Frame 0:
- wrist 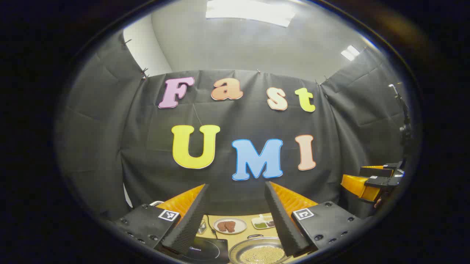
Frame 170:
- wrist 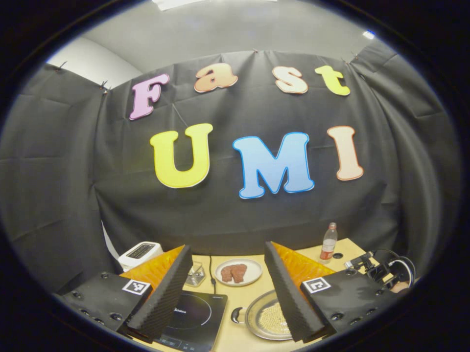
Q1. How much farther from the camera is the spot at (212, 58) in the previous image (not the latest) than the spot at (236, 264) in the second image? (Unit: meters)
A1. 1.46

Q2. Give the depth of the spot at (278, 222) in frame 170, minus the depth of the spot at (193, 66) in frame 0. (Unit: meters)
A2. -1.61

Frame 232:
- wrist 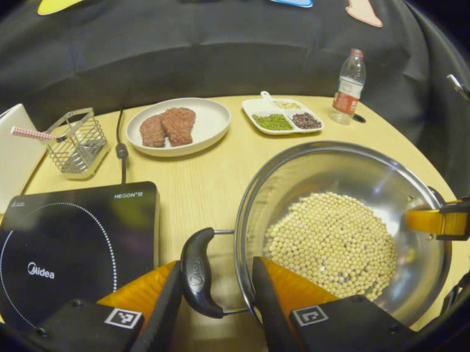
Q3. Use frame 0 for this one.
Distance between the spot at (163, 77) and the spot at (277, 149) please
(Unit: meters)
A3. 1.37

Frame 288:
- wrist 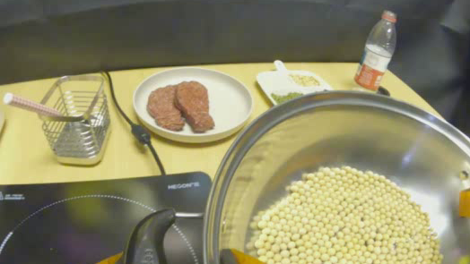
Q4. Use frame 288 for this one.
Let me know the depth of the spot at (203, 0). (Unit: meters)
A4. 0.55

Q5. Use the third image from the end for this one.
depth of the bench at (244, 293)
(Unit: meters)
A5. 0.46

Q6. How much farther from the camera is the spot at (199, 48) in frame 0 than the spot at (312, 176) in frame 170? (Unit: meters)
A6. 1.09

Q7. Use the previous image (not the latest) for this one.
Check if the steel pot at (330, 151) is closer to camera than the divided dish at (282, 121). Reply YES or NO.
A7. YES

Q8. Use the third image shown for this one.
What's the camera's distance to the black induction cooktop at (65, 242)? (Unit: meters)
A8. 0.15

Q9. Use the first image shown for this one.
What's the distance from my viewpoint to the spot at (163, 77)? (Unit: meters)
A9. 0.94

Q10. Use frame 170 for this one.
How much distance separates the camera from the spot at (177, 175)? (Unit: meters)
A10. 0.78

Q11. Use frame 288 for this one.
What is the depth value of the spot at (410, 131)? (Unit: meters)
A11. 0.26

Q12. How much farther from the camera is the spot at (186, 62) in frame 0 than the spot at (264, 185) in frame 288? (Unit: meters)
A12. 1.98

